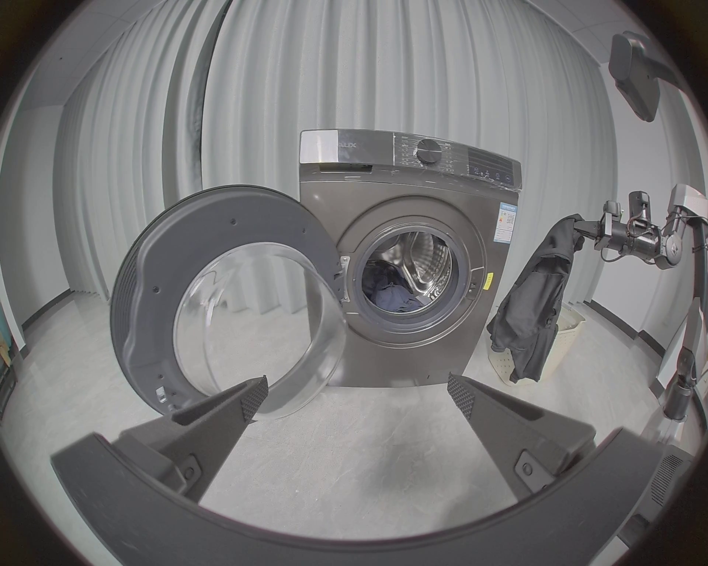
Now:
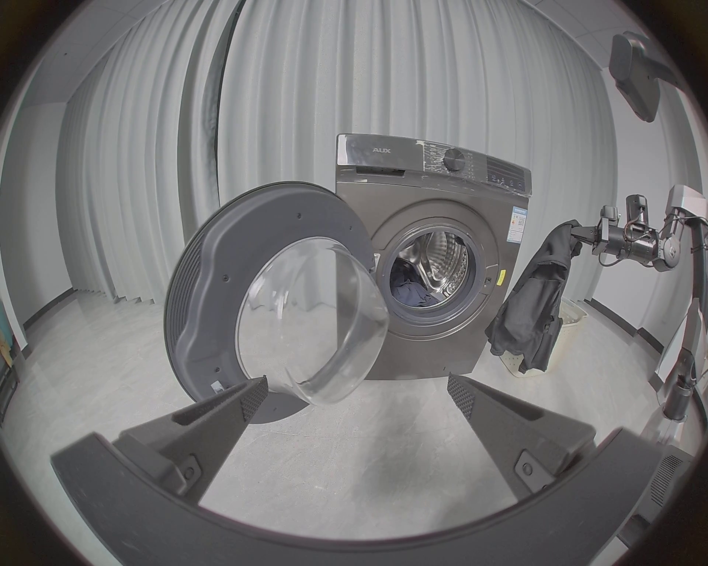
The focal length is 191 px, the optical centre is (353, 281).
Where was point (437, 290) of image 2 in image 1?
[424, 293]
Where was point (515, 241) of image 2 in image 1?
[504, 241]
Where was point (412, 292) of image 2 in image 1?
[395, 296]
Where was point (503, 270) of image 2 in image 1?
[490, 273]
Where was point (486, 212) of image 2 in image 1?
[469, 209]
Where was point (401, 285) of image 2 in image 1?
[383, 288]
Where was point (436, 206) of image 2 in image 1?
[410, 204]
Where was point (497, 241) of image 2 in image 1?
[483, 241]
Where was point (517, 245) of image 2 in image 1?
[506, 246]
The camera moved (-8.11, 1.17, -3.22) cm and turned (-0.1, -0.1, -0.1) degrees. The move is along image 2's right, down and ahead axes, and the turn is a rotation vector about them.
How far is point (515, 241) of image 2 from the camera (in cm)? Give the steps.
Same point in image 1: (504, 241)
Lens distortion: too large to triangulate
Estimated depth: about 48.7 cm
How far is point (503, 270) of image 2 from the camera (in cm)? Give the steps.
Same point in image 1: (490, 273)
Lens distortion: too large to triangulate
Estimated depth: about 52.5 cm
